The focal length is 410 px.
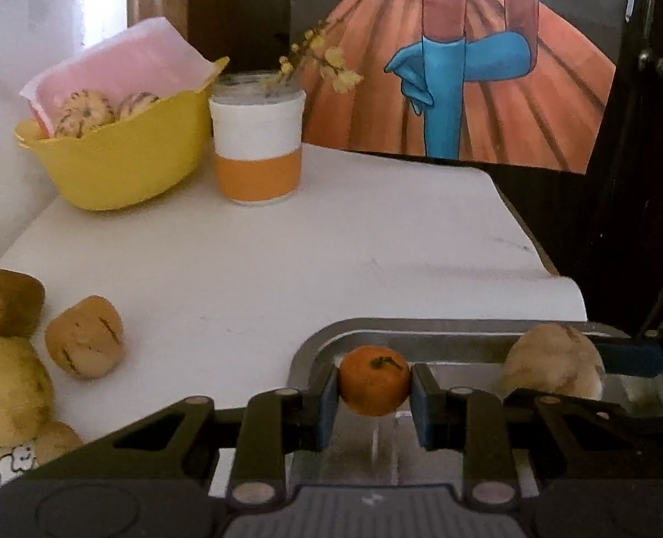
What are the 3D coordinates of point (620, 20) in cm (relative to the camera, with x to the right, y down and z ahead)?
(51.1, -46.4, 50.2)

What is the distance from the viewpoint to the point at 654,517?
38mm

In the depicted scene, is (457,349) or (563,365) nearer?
(563,365)

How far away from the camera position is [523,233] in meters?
0.332

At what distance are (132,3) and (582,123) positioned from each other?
75.7 cm

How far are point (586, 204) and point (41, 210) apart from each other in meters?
0.933

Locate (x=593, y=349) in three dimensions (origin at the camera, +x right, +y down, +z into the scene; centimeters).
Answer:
(11.7, 3.6, 15.4)

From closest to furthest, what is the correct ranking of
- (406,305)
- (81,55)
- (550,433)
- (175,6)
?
(550,433) < (406,305) < (81,55) < (175,6)

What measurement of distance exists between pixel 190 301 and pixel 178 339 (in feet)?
0.109

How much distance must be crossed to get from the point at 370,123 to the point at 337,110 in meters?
0.061

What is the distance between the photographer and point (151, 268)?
0.278 m

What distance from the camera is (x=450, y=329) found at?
0.216m

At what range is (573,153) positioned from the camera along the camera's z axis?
2.207ft

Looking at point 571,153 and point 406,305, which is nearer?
point 406,305

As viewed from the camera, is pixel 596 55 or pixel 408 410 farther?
pixel 596 55

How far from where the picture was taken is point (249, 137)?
0.313 metres

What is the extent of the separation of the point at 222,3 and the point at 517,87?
1.649ft

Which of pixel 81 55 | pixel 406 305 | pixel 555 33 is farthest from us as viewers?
pixel 555 33

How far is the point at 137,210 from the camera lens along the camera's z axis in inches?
13.53

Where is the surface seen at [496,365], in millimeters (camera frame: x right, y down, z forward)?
(91, 54, 210)

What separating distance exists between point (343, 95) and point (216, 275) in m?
0.475

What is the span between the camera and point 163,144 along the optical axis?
305 millimetres

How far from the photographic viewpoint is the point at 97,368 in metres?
0.184
